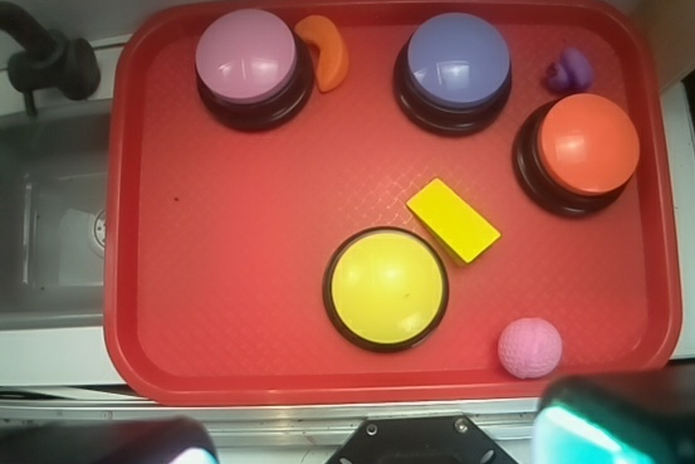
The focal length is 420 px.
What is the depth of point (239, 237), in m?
0.30
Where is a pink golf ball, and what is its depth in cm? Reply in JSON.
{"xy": [528, 347], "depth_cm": 27.0}
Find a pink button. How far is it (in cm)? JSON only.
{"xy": [249, 59], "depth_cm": 27.9}
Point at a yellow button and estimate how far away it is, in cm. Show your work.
Location: (386, 286)
Opposite edges: (323, 289), (446, 289)
Apparent size = 446 - 323 = 123 px
Physical size ≈ 8.2 cm
Distance = focal length * physical size / apparent size = 420 * 8.2 / 123 = 28.0 cm
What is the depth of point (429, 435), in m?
0.28
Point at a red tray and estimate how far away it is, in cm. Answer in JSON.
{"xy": [138, 239], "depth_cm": 29.8}
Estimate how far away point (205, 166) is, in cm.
30.3
